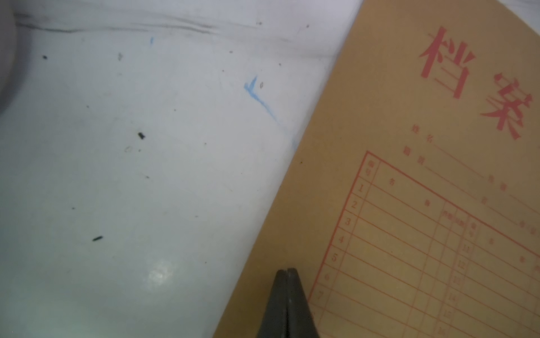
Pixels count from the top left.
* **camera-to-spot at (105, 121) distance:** 8.7 cm.
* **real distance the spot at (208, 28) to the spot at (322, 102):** 7.0 cm.
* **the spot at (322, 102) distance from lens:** 10.6 cm.
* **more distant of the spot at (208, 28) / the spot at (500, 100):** The spot at (500, 100).
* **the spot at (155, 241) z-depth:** 8.8 cm.
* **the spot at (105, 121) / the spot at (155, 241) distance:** 5.6 cm.
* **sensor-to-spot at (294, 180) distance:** 10.0 cm.
